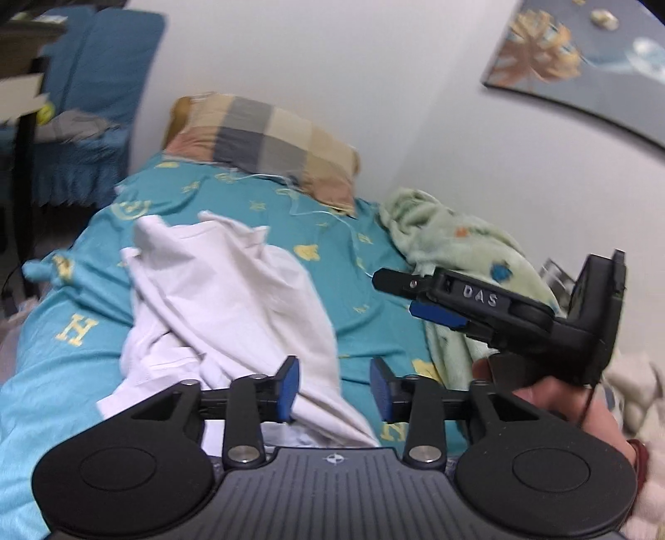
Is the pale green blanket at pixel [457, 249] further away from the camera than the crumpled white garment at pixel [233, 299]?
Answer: yes
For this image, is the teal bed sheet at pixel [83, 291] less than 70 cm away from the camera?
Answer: yes
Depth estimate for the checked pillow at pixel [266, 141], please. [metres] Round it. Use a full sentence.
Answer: In this image, the depth of the checked pillow at pixel [266, 141] is roughly 1.00 m.
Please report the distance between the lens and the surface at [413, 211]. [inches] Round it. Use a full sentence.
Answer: The surface at [413, 211] sits 38 in from the camera.
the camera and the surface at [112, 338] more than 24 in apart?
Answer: no
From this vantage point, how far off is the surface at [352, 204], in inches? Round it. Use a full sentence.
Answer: Relative to the camera, the surface at [352, 204] sits at a depth of 45 in.
